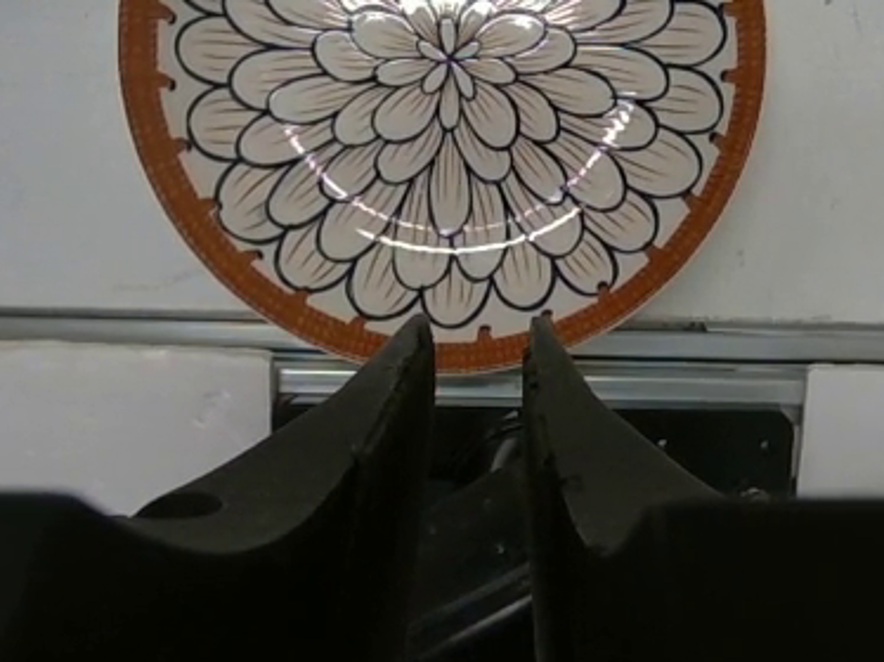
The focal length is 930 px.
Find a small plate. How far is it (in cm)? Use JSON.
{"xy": [445, 22], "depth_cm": 31.6}
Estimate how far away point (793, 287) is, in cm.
35.4
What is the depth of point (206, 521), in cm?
7.1
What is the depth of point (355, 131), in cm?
32.1
